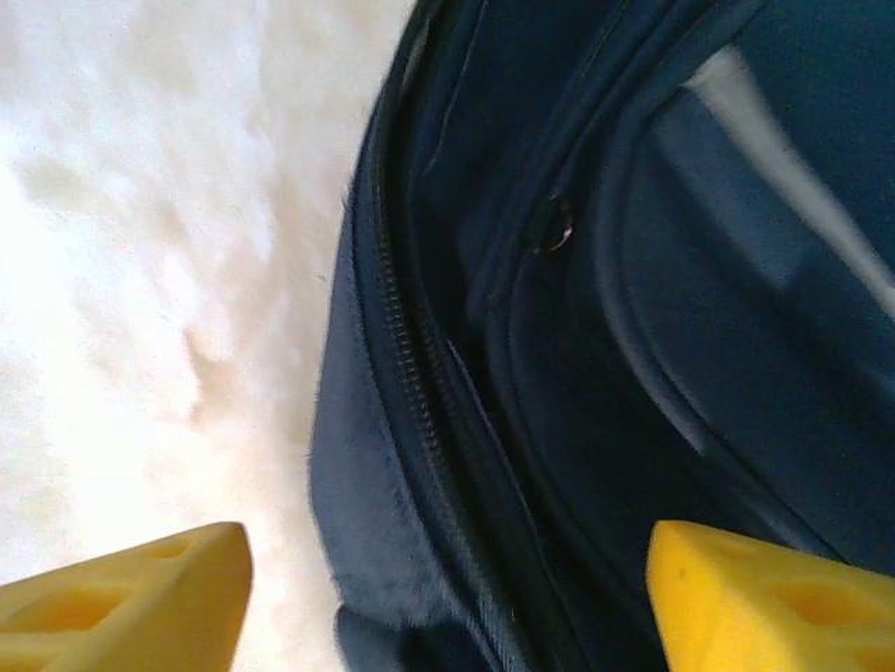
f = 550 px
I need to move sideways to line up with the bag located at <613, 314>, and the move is 4.7 cm to the right.
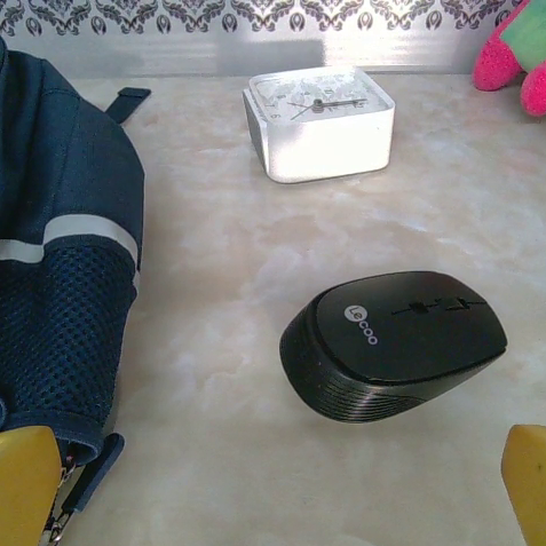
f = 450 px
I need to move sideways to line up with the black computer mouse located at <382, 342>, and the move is 4.0 cm to the right.
